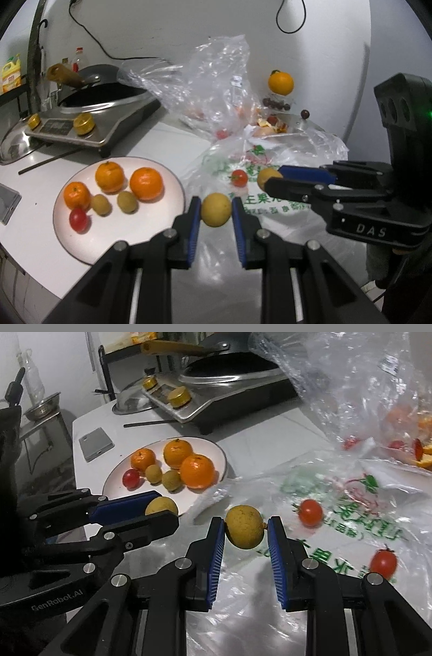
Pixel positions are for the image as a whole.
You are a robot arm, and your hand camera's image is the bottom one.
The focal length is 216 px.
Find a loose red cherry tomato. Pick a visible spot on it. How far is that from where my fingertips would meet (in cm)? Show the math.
Where the fingertips would meet: at (246, 525), depth ≈ 12.9 cm
Loose red cherry tomato: at (310, 513), depth ≈ 20.8 cm
Ahead = object depth − fingertip depth = 20.8 − 12.9 = 7.9 cm
Right of the fingertips ≈ 6.5 cm
Down from the fingertips ≈ 1.1 cm
Straight-line distance = √(ahead² + right² + down²) = √(7.9² + 6.5² + 1.1²) = 10.3 cm
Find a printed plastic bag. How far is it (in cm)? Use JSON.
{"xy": [336, 545], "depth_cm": 19.4}
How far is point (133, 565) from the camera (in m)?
0.189
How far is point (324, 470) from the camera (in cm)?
24.0
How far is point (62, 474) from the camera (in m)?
1.220
